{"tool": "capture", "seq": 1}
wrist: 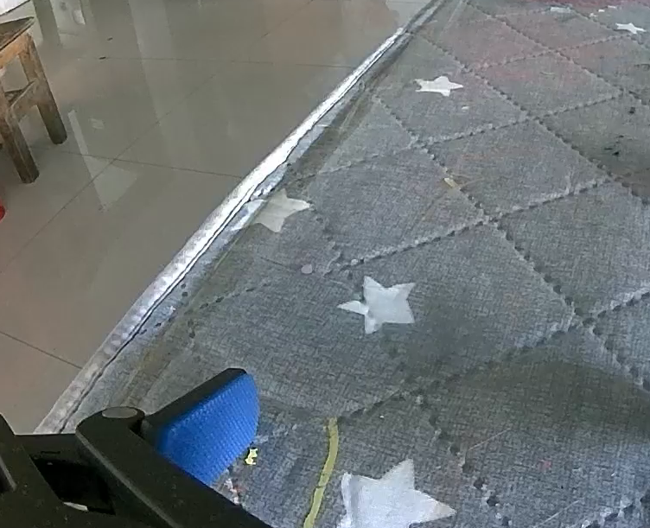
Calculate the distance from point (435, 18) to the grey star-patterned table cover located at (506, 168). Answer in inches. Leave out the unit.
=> 6.5
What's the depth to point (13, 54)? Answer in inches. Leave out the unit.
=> 58.9
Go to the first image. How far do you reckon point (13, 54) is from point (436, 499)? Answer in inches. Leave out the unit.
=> 67.5
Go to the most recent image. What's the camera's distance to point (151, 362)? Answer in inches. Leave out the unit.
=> 7.3
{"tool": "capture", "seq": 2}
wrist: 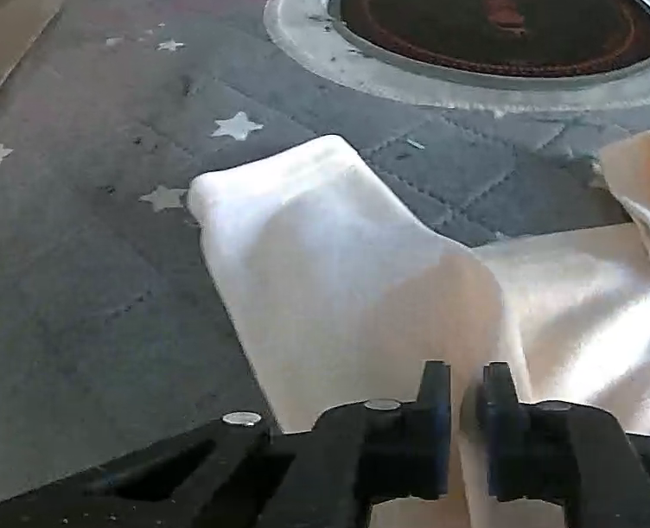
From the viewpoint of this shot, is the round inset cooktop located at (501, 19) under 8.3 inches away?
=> no
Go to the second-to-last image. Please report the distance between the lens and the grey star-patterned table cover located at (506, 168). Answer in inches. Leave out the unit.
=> 9.0
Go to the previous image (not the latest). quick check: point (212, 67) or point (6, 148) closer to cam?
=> point (6, 148)
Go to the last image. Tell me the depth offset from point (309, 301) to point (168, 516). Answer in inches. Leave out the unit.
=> -5.7
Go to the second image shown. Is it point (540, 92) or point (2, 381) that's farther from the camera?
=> point (540, 92)
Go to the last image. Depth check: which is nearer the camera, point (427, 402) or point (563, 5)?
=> point (427, 402)
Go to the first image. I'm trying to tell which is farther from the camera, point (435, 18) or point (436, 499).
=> point (435, 18)
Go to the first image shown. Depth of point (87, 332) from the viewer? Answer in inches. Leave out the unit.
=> 47.3
